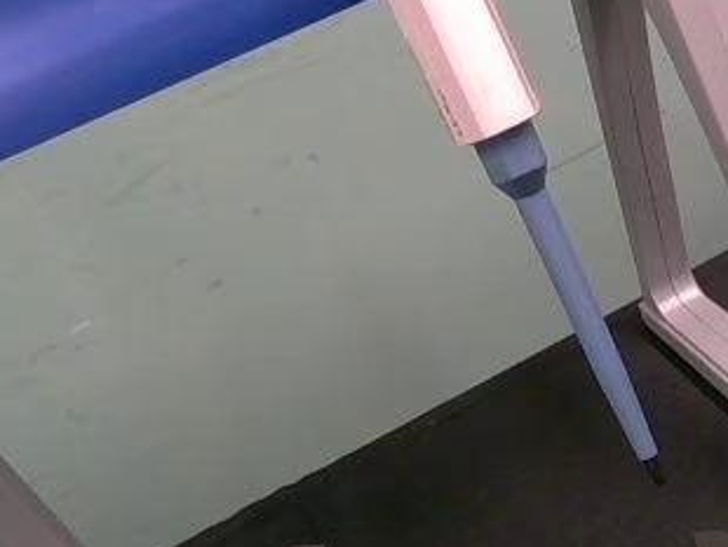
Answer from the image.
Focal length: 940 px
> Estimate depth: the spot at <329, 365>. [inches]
Looks like 28.2 in.
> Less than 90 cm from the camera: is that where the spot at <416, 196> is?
yes
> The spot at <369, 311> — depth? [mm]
Roughly 707 mm.
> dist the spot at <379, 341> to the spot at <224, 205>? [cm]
Looks like 15.5 cm.
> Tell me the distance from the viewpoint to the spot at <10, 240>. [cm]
The depth is 64.9 cm.
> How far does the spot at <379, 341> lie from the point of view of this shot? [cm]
71.4 cm.
